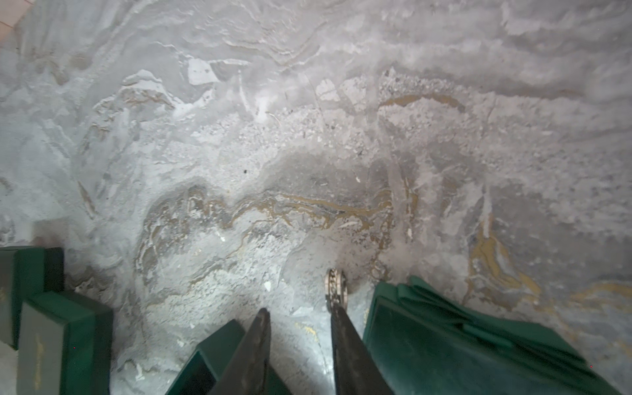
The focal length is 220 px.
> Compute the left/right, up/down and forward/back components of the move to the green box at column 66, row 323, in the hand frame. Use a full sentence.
In the tool frame, the green box at column 66, row 323 is offset from the fingertips by 19.4 cm to the left, 8.0 cm down and 5.3 cm forward.
